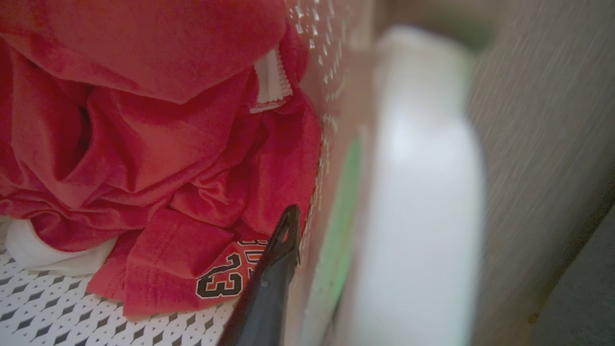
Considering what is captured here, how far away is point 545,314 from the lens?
15.7 cm

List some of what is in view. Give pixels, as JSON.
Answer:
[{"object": "white handle", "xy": [423, 191]}]
